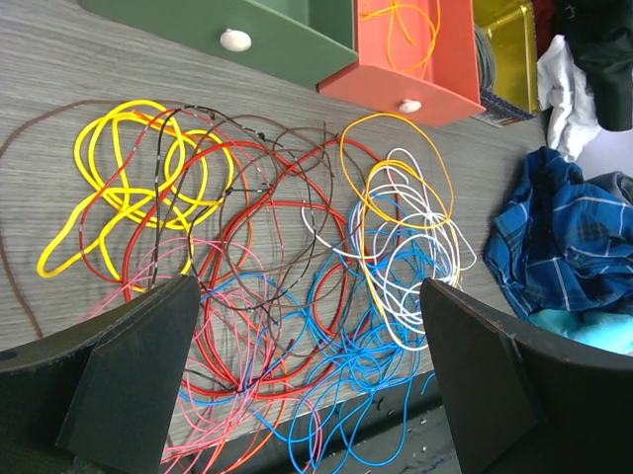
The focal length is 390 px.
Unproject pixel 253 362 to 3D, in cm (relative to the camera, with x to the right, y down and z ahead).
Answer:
(-4.6, 9.0, 28.0)

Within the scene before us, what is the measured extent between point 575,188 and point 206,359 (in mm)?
518

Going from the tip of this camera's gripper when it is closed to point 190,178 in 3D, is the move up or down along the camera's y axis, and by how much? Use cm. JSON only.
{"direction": "up", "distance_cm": 6.2}

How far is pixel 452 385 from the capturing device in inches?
4.58

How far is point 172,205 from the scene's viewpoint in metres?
0.252

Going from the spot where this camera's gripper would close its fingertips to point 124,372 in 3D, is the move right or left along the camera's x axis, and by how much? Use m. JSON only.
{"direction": "left", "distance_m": 0.042}

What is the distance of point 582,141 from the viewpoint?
0.668m

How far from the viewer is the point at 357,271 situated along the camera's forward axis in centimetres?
35.8

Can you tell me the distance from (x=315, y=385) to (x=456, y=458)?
23.7 centimetres

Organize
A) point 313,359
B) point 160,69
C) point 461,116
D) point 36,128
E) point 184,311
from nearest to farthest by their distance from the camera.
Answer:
point 184,311 → point 36,128 → point 160,69 → point 313,359 → point 461,116

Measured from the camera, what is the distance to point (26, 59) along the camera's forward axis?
0.225 metres

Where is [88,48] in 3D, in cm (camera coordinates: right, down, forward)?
(-14.6, -12.2, 24.5)

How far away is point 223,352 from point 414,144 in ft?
1.011

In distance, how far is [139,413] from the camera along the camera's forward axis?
0.100 m

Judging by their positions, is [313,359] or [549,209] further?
[549,209]

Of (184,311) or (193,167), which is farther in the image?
(193,167)

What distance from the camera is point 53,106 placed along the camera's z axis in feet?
0.759

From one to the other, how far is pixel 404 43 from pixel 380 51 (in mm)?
47

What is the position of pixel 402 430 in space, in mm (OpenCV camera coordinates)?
(87, 196, 396)

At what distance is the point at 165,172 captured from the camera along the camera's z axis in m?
0.265

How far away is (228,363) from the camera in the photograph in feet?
0.941

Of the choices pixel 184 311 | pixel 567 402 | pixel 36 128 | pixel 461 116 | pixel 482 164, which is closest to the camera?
pixel 567 402

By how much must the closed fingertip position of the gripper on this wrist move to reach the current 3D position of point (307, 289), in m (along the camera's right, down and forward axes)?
(-0.006, 0.026, 0.186)

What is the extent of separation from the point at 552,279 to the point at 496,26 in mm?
379

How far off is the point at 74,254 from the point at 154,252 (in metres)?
0.045

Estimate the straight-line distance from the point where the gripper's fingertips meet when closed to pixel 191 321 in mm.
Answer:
45

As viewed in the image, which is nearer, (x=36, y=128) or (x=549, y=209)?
(x=36, y=128)
